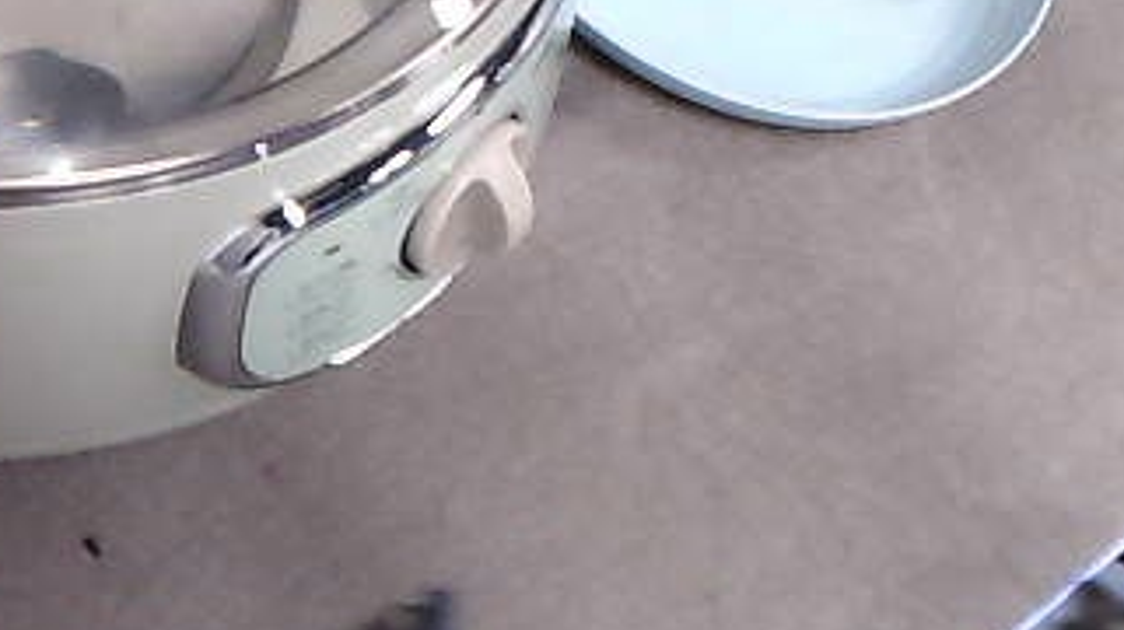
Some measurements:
The knob at (477,211) is approximately 34mm in width.
